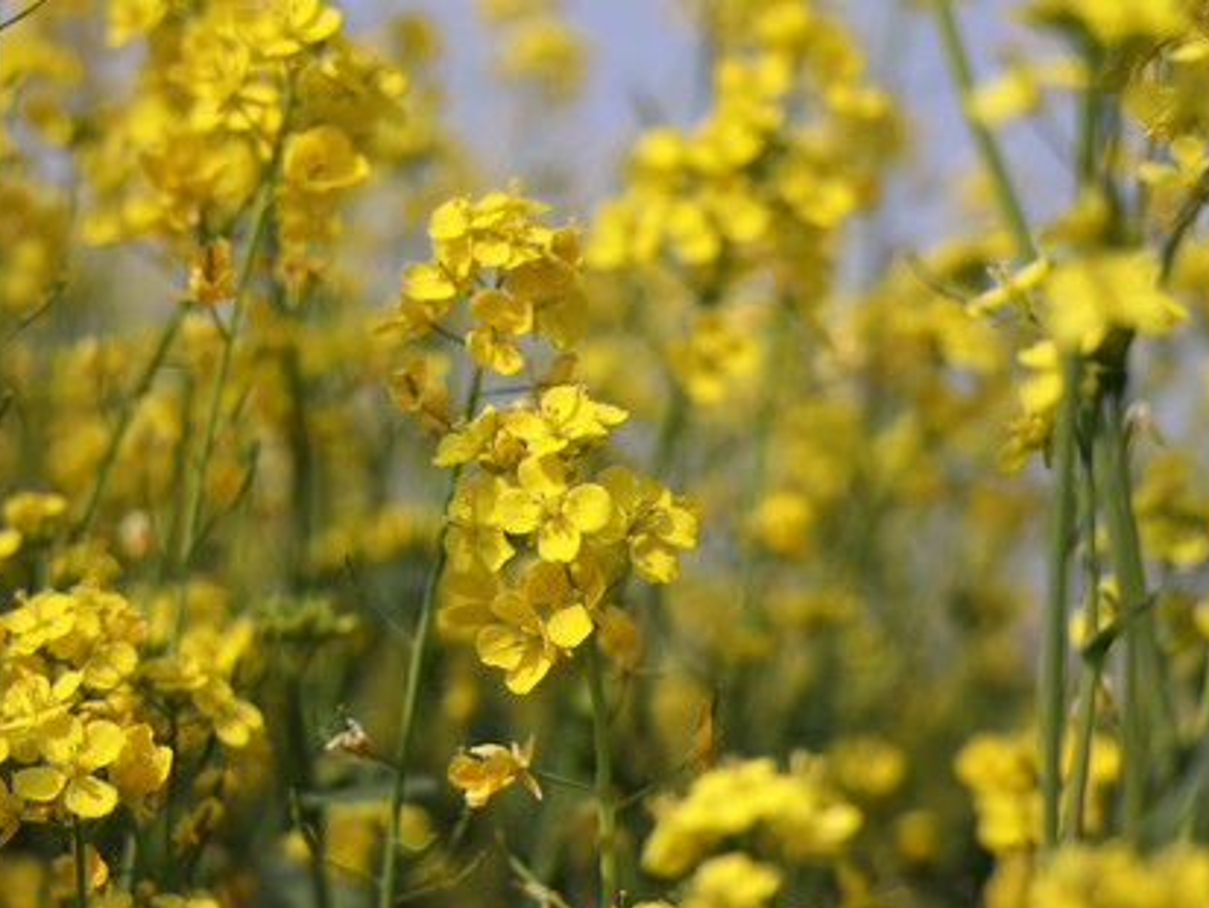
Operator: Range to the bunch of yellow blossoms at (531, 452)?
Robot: About 310 millimetres.
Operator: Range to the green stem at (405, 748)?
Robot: About 343 millimetres.
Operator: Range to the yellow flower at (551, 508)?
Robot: About 305 millimetres.
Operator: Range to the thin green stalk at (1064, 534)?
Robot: About 333 millimetres.
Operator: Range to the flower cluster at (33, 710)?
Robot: About 318 millimetres.
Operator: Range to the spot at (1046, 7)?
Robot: About 322 millimetres.
